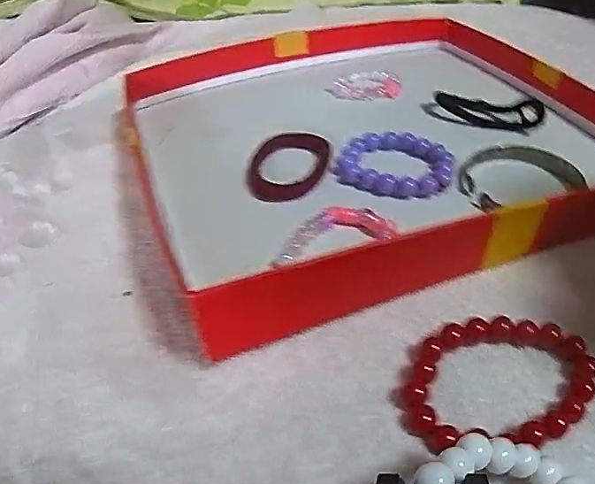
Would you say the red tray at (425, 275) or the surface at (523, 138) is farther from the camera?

The surface at (523, 138)

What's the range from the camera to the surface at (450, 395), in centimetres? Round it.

Around 16 cm

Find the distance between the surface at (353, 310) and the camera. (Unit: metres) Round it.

Around 0.19 m

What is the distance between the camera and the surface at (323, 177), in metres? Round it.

Around 0.27 m

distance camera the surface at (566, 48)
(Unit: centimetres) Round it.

Around 50 cm

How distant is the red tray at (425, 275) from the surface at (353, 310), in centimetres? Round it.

Around 3 cm

